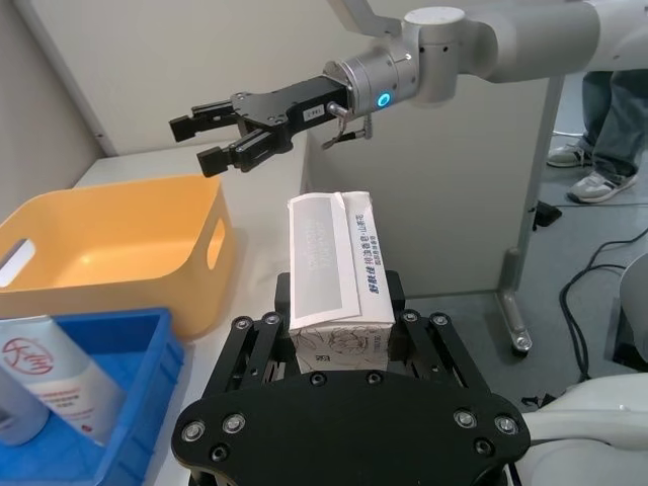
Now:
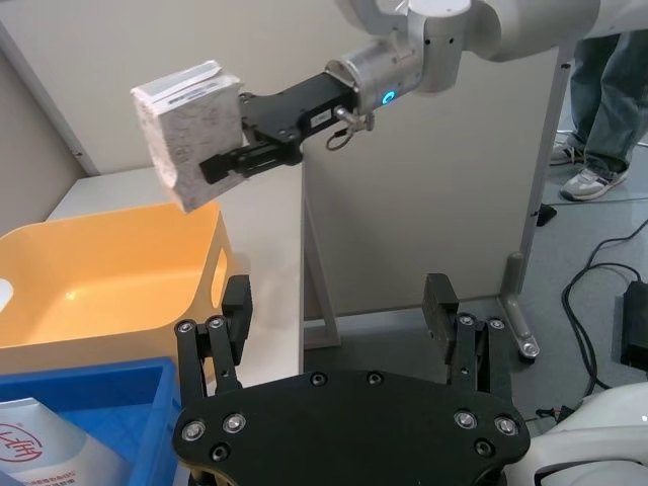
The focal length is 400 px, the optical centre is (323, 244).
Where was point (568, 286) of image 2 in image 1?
[567, 284]
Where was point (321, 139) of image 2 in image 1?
[324, 129]
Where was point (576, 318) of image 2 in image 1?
[572, 316]
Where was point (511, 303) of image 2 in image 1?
[507, 298]
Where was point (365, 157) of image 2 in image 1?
[366, 148]
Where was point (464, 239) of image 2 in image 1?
[462, 232]
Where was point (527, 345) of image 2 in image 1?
[520, 339]
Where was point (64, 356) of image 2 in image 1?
[75, 302]
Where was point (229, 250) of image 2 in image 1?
[227, 223]
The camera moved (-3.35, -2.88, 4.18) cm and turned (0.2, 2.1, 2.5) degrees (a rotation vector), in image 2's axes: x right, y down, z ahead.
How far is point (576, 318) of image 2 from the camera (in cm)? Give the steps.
Same point in image 1: (572, 316)
Lens distortion: small
Corrected for the turn = (572, 316) rotated by (-0.2, -2.1, -2.5) degrees = (555, 305)
Parallax in x = 555 - 576 = -21 px
Pixels from centre = 555 - 323 = 232 px
Depth = (focal length * move right - pixels from centre * move ahead) / parallax = (400 * (-3.35) - 232 * 4.18) / (-21) = (-1340 - 969.76) / (-21) = -2309.76 / (-21) = 110.0 cm
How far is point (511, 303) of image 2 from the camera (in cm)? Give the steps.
Same point in image 1: (507, 298)
Lens distortion: small
Corrected for the turn = (507, 298) rotated by (-0.2, -2.1, -2.5) degrees = (492, 291)
Parallax in x = 492 - 511 = -19 px
Pixels from centre = 492 - 323 = 169 px
Depth = (focal length * move right - pixels from centre * move ahead) / parallax = (400 * (-3.35) - 169 * 4.18) / (-19) = (-1340 - 706.42) / (-19) = -2046.42 / (-19) = 107.7 cm
